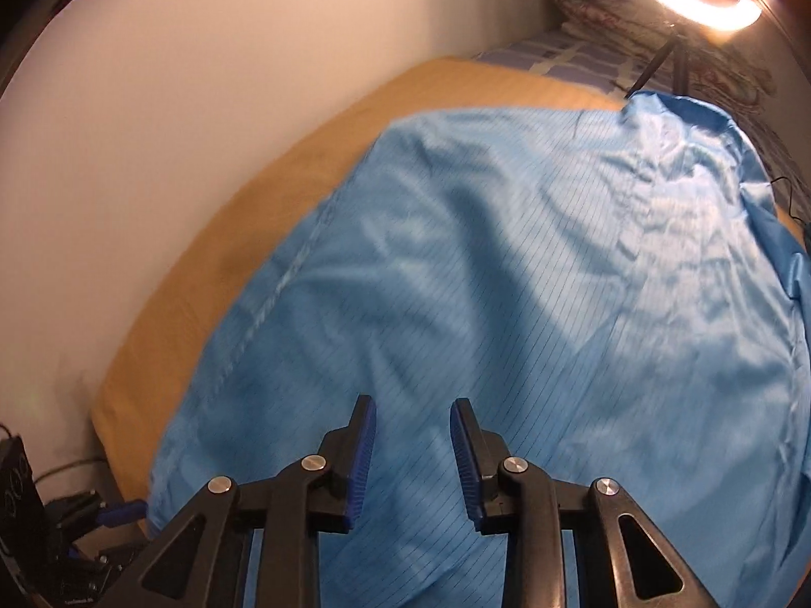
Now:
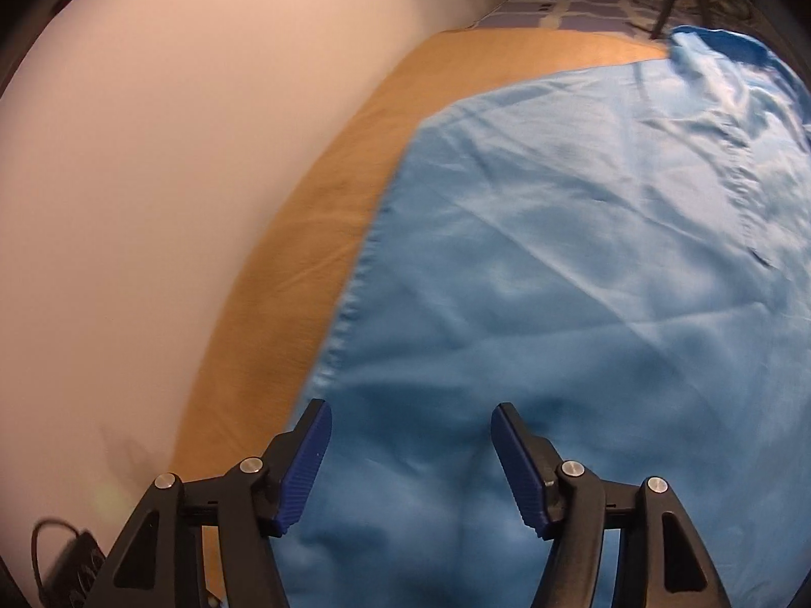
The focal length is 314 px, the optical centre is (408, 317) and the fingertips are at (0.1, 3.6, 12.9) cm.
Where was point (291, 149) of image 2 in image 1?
[290, 122]
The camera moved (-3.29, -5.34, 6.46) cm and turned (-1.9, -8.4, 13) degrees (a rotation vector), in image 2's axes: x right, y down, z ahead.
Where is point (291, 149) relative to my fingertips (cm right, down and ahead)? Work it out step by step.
In image 1: (290, 122)
Lens distortion: too large to triangulate
Depth by eye ≈ 22.8 cm
Right of the camera ≈ -10.0 cm
Down from the camera ≈ -14.4 cm
From the fingertips = (right, down, depth) - fingertips = (-10.0, -14.4, 22.8) - (0.1, 3.6, 12.9) = (-10.1, -18.0, 9.9) cm
Between the fingers? no
